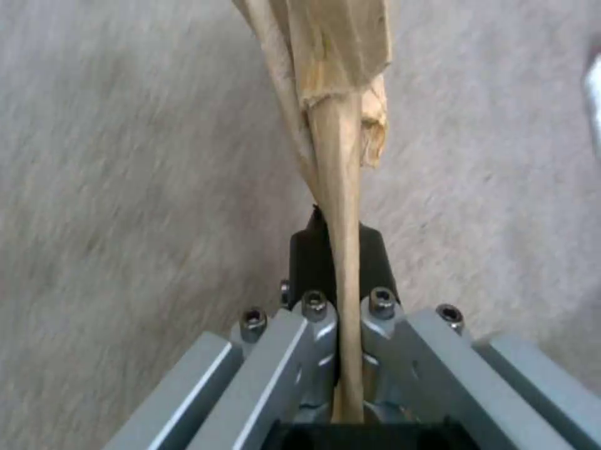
Is point (94, 204) farther from the camera than point (587, 275), or is it the other way around?
A. point (94, 204)
B. point (587, 275)
B
By how much does the camera's distance to point (421, 109) exceed its distance to point (9, 382)?
A. 3.0 in
B. 4.3 in
B
Which of point (364, 199) or point (133, 224) is the shorter distance from the camera?
A. point (133, 224)
B. point (364, 199)
A
How far is point (421, 109) to point (94, 204)?
A. 12.1 in
B. 8.3 in
B
Report the point-to-point distance between point (364, 199) and point (164, 357).
A. 5.1 in
B. 17.9 in
C. 9.6 in
A
Distance of point (164, 357) from camera < 3 in?
A. Yes
B. No
B
Point (9, 382) from point (133, 224), distance?
A. 3.5 in
B. 2.4 in
B
